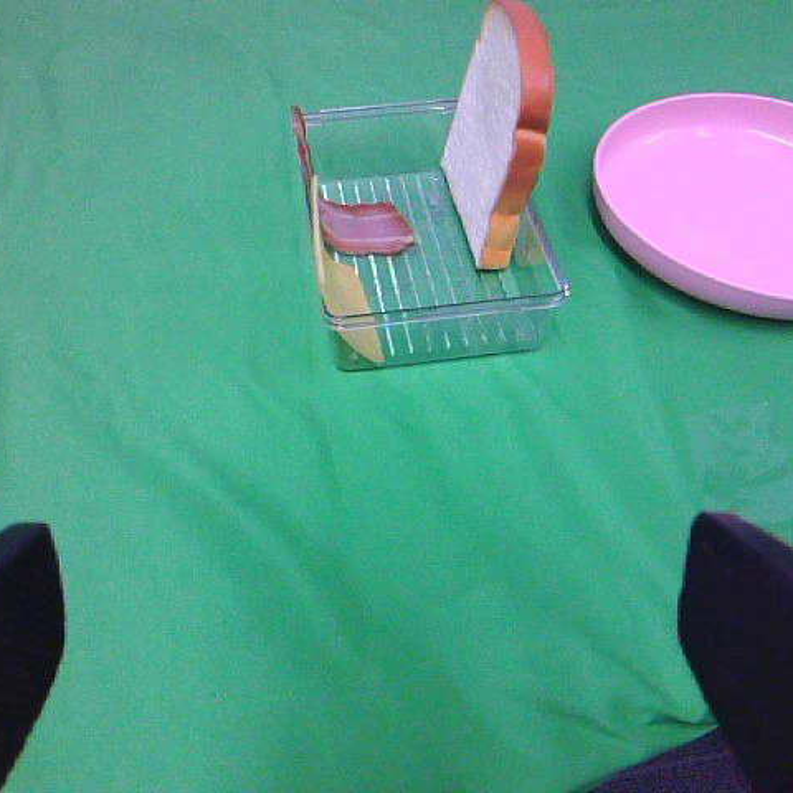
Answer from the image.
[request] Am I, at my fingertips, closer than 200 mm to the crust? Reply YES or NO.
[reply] NO
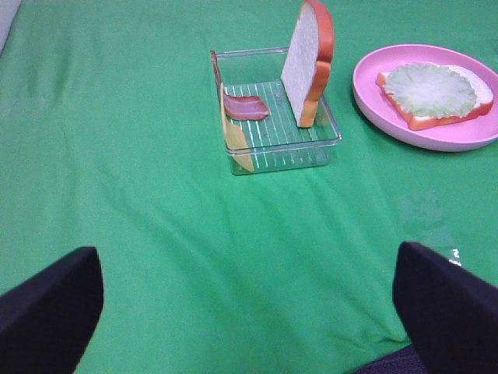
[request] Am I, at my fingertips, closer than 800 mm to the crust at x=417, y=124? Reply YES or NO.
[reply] YES
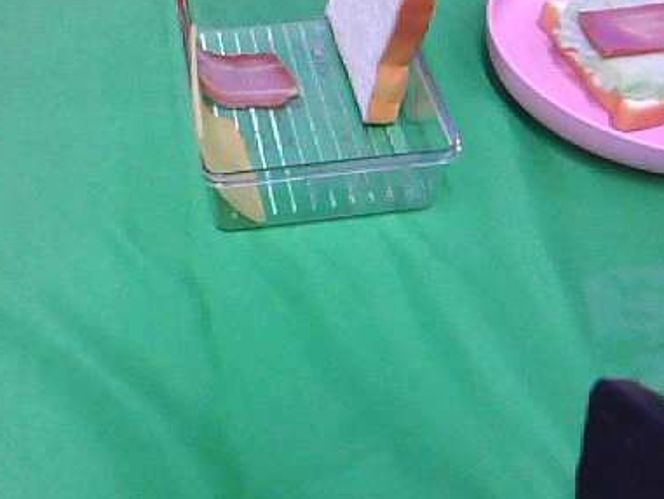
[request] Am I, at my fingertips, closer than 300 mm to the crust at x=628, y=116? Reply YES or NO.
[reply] NO
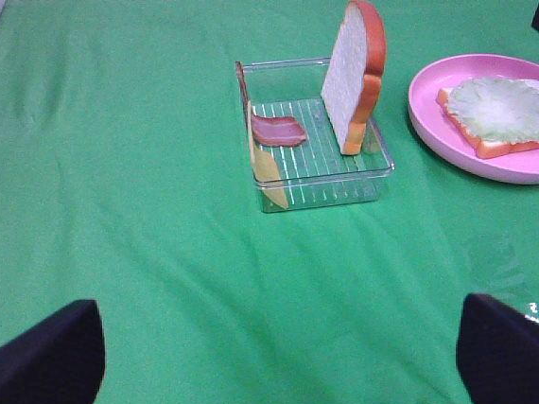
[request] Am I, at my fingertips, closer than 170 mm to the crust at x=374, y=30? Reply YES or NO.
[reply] NO
